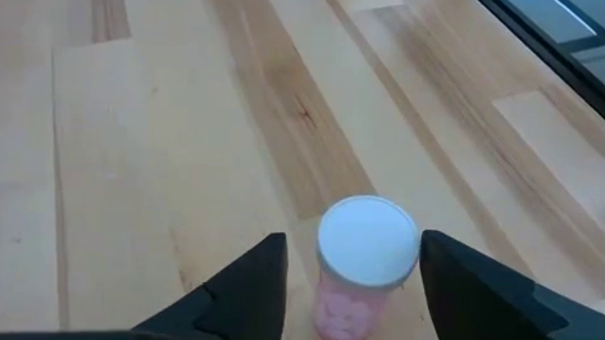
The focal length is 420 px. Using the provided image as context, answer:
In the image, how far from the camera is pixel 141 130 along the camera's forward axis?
20.7cm

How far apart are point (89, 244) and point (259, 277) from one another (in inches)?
4.73

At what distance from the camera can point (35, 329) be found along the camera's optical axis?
148 mm

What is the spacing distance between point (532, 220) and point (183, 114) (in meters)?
0.17

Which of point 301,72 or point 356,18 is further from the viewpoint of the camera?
point 356,18

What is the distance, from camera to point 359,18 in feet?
0.89

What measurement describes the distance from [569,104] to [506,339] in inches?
8.36

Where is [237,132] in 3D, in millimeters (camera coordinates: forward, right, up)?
(208, -32, 18)

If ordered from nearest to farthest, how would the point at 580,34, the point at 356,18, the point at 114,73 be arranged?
the point at 114,73 < the point at 356,18 < the point at 580,34

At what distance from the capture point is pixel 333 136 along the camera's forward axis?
20.9 cm

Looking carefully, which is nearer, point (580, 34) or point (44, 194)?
point (44, 194)

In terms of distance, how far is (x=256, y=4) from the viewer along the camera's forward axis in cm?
27.8

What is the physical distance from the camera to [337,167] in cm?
19.6

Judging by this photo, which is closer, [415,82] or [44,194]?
[44,194]

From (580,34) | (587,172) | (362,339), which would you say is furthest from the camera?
(580,34)

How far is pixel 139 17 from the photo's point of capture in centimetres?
26.4

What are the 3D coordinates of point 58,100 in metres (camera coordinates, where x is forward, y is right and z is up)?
(0.218, -0.126, 0.036)

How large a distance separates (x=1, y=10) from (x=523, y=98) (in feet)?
1.05

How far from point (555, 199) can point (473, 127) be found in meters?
0.05

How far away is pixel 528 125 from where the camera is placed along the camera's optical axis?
0.716 feet

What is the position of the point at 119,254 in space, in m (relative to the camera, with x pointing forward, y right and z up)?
(0.166, -0.073, -0.034)

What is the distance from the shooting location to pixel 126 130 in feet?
0.68

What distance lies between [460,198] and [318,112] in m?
0.08
